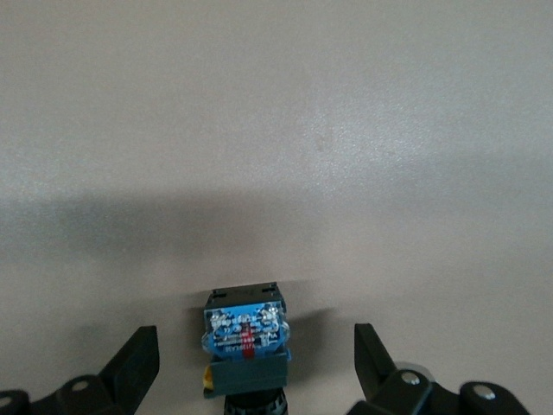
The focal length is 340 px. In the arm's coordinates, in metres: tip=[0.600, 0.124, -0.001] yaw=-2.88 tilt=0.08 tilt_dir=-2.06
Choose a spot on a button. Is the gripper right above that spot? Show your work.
Button: pixel (244, 333)
Where the gripper would land: (256, 330)
Error right in the picture ≈ -0.005 m
Error up in the picture ≈ 0.009 m
Picture right, in the arm's axes = (cos(yaw), sin(yaw)) = (cos(-2.88), sin(-2.88)) = (-0.966, -0.259)
Picture up, in the arm's axes = (-sin(yaw), cos(yaw)) = (0.259, -0.966)
Move = error right × picture right + error up × picture up = -0.005 × (-0.966, -0.259) + 0.009 × (0.259, -0.966) = (0.007, -0.007) m
New position = tip + move = (0.600, 0.124) + (0.007, -0.007) = (0.607, 0.117) m
Distance to move = √(0.007² + (-0.007)²) = 0.010 m
Lined up (within 0.02 m)? 0.010 < 0.02, so yes
